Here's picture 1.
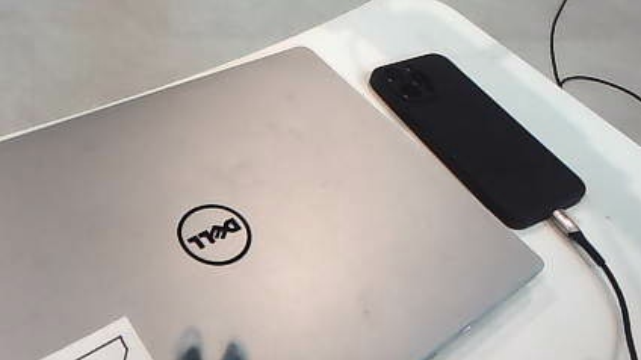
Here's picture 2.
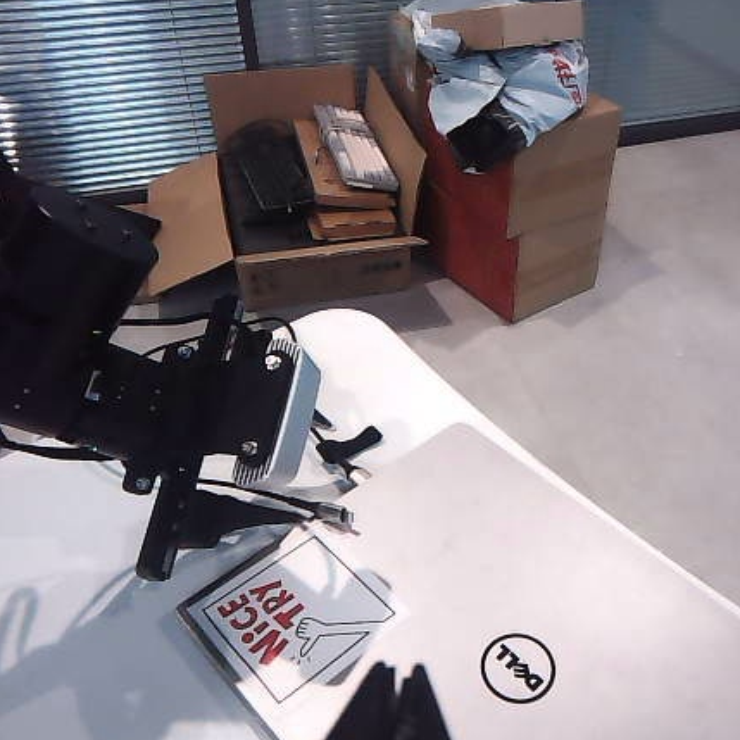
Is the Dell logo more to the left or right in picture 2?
Right.

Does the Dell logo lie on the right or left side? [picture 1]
Left.

